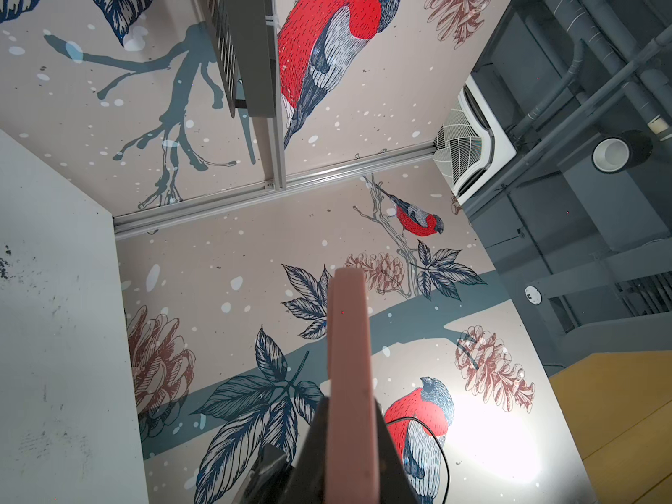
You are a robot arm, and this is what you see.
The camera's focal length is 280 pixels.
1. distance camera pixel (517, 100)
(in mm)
Its depth is about 2068 millimeters.
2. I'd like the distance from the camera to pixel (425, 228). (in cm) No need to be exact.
Maybe 84 centimeters.
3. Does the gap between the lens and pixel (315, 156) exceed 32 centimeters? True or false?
True
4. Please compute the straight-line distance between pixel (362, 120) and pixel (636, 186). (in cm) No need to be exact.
About 179 centimeters.
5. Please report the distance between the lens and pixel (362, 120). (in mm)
Looks like 738 millimeters.
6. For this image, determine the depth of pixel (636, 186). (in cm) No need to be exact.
It's about 152 centimeters away.
